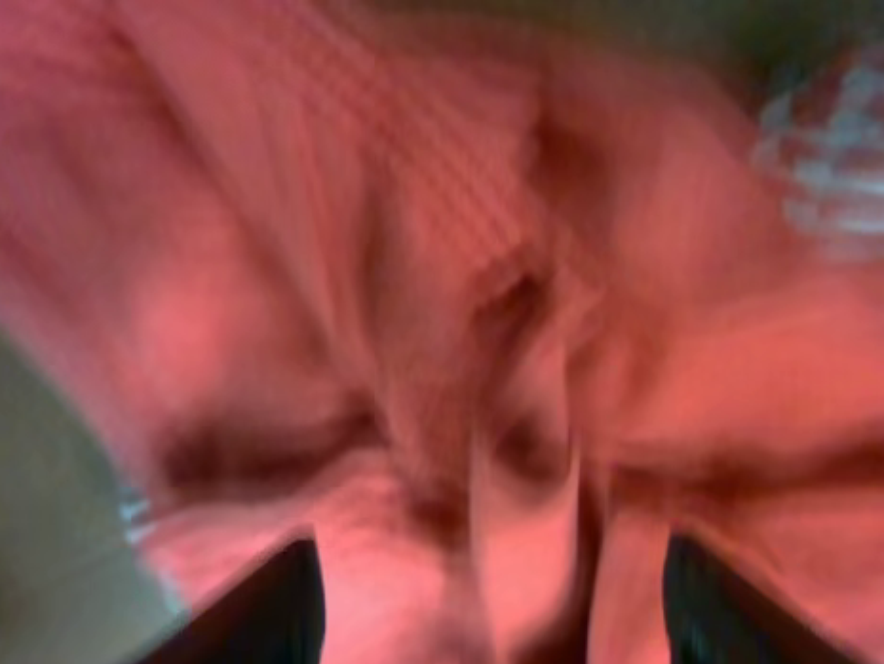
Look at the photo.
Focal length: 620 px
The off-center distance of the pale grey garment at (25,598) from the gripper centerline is 14.3 cm left.
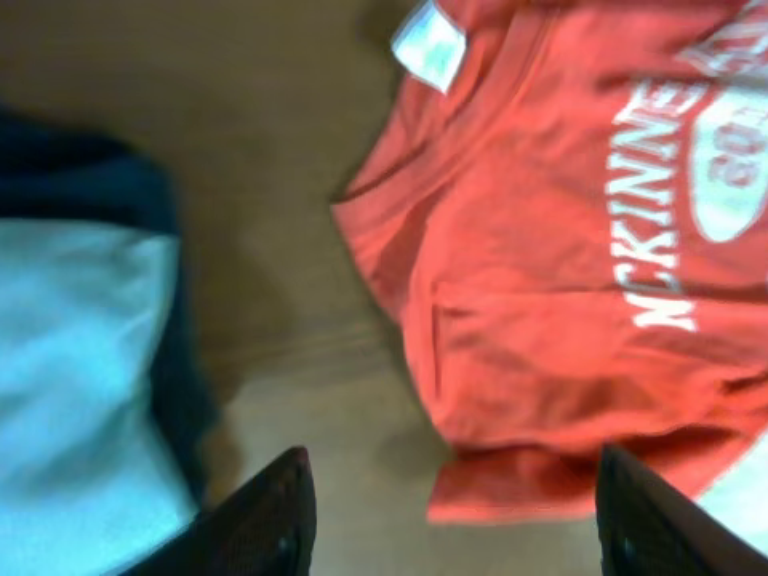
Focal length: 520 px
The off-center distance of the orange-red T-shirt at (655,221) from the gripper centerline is 12.1 cm right.
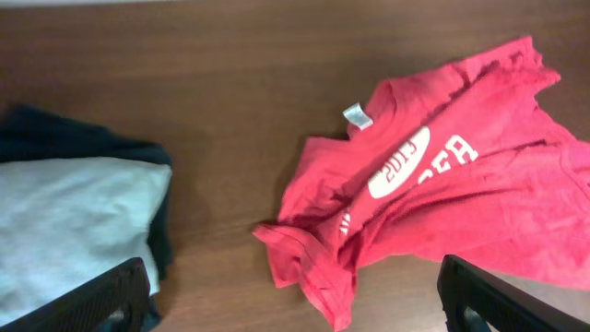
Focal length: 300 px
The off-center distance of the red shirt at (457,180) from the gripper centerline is 25.1 cm right.
